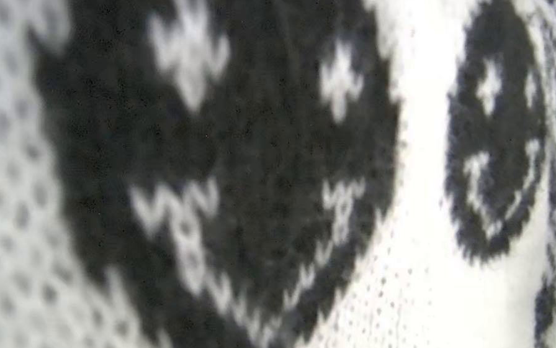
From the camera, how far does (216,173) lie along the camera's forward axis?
6.2cm

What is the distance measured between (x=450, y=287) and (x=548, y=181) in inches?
2.91

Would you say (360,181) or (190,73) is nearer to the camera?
(190,73)

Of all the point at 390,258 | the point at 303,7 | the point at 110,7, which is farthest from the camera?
the point at 390,258

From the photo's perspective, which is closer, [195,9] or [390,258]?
[195,9]

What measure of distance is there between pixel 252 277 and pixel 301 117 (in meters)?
0.027

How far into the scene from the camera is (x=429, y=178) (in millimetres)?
102

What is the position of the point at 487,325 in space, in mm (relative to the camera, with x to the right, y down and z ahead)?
(63, 43, 122)

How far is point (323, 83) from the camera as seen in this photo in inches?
3.04

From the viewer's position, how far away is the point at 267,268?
69mm

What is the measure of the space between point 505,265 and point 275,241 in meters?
0.094

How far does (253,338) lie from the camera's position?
0.223 ft

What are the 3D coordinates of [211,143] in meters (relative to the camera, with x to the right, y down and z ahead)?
(-0.010, -0.004, 0.061)

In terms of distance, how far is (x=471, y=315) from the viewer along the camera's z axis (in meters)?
0.116

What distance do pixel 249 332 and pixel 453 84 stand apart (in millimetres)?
75

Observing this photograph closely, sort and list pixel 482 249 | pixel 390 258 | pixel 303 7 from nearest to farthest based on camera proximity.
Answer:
pixel 303 7 < pixel 390 258 < pixel 482 249

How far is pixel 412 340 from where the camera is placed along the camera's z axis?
98 mm

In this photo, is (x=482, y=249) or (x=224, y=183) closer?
(x=224, y=183)

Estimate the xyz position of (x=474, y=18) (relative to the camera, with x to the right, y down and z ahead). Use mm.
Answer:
(49, -35, 114)

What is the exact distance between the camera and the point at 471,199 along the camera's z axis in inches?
4.51

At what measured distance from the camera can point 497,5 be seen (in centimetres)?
12.4

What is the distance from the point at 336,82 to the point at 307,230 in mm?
25

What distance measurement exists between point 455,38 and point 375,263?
55mm
